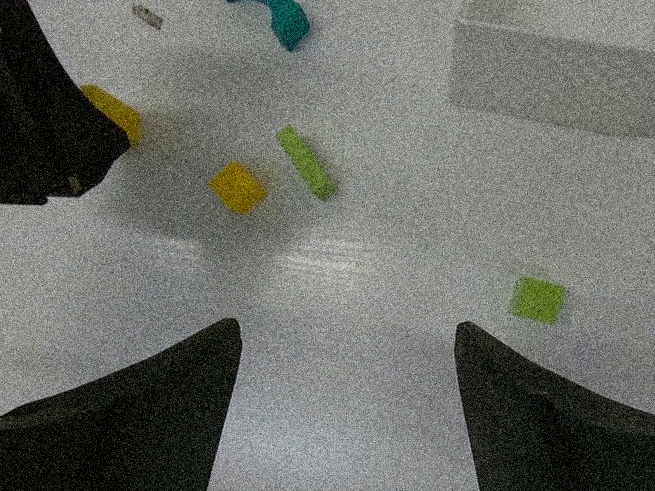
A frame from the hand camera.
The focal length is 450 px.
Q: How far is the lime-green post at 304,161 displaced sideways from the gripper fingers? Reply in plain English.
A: About 1.4 inches left, I think.
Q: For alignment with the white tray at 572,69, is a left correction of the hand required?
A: no
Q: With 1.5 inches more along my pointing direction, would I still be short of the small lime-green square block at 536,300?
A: yes
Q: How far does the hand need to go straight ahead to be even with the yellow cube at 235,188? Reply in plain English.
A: About 6.5 inches.
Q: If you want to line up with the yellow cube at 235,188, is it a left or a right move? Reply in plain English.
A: Confirmed: left.
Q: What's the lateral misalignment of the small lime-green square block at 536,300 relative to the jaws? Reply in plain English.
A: My estimate is 4.5 inches right.
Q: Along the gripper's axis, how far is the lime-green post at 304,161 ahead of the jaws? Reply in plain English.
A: Something like 6.8 inches.
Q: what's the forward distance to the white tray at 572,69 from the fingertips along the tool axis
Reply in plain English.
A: Approx. 6.0 inches.
